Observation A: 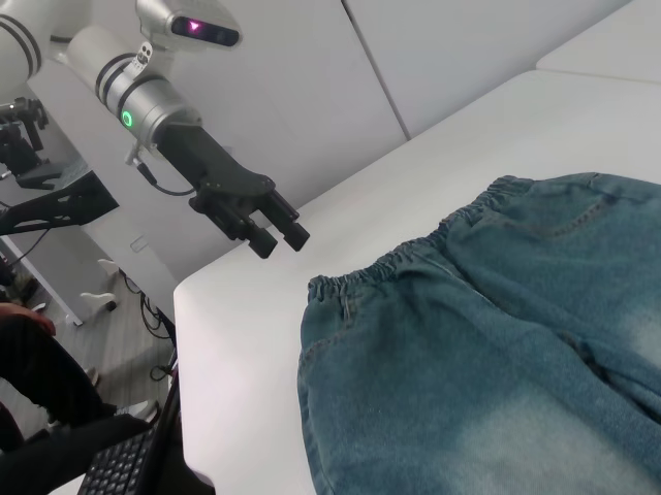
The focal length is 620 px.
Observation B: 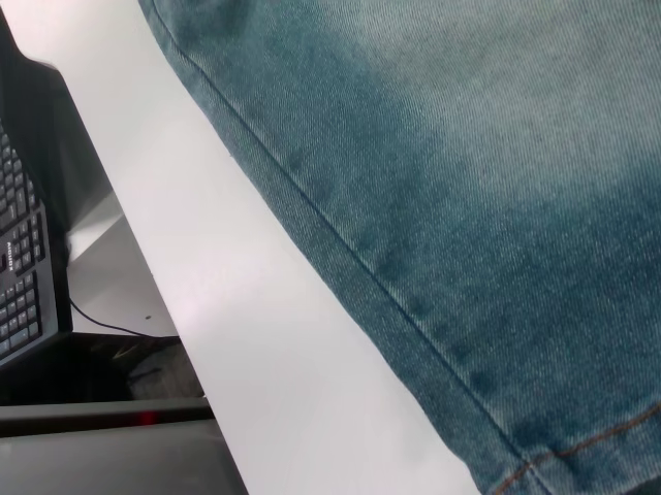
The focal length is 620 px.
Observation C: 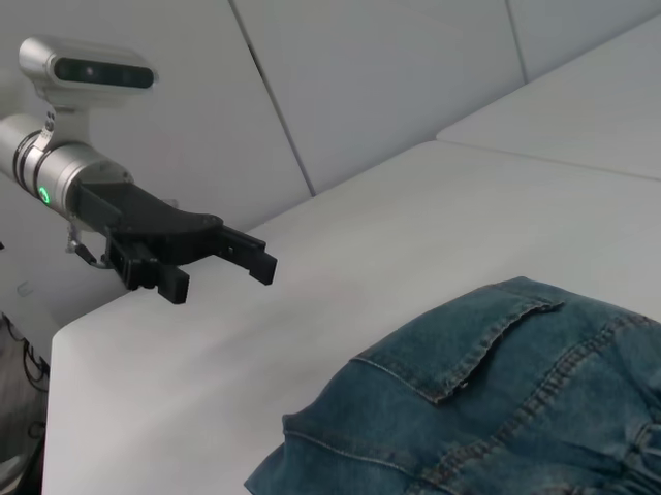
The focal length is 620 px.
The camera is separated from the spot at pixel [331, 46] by 83.8 centimetres.
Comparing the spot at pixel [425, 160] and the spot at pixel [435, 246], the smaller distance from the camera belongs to the spot at pixel [435, 246].
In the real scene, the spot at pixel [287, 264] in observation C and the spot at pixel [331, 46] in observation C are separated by 31.6 centimetres, point to point.
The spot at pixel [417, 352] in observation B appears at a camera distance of 22.5 centimetres.
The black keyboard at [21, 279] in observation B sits 70.5 centimetres from the camera.
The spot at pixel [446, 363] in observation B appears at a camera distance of 21.8 centimetres.
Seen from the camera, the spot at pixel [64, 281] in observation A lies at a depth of 311.2 centimetres.
